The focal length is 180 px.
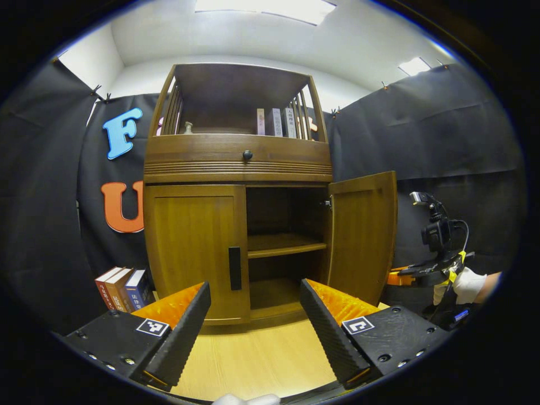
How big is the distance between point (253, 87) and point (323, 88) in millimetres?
1007

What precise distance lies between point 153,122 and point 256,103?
0.550m

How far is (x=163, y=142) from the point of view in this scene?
1.257ft

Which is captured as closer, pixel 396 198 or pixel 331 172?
pixel 396 198

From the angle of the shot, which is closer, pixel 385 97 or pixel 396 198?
pixel 396 198

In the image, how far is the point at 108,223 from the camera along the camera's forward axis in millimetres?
612

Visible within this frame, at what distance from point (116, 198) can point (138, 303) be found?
1.996 feet

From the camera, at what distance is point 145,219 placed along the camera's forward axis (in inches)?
14.26

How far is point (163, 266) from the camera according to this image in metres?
0.380

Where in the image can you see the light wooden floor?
[250,360]

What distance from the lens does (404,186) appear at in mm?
913

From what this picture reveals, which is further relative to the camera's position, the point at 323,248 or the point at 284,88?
the point at 284,88

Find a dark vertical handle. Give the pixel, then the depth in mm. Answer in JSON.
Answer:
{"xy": [234, 268], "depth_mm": 421}

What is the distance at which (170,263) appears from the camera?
387mm

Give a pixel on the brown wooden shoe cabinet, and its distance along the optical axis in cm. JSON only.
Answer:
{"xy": [237, 168], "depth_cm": 44.2}

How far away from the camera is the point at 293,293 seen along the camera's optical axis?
64.5 cm

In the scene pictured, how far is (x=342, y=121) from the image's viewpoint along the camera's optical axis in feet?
3.908

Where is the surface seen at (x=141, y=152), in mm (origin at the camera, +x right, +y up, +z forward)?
(-644, 293, 697)

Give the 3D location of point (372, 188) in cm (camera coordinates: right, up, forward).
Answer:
(24.8, 3.8, 37.9)

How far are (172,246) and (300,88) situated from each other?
2.763 feet
